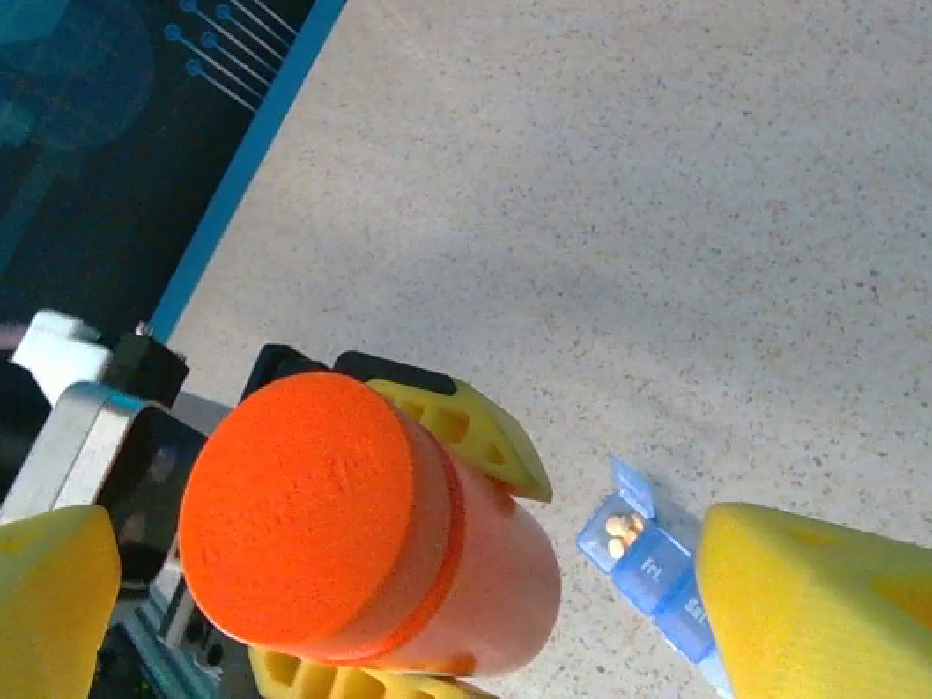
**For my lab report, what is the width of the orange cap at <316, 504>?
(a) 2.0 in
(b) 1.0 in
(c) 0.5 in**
a

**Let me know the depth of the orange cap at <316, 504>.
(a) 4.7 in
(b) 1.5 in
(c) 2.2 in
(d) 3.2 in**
a

